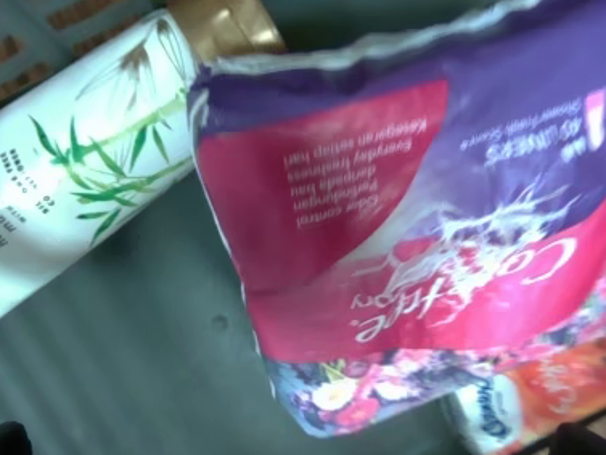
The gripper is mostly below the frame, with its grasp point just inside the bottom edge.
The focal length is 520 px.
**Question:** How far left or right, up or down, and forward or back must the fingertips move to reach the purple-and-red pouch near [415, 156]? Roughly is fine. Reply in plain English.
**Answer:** Head 38 millimeters to the right, 36 millimeters up and 74 millimeters forward.

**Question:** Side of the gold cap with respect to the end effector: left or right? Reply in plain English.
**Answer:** Left, that's it.

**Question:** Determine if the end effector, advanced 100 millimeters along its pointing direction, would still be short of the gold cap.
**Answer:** Yes.

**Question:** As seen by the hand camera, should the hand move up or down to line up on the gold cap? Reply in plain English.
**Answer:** Up, as the camera sees it.

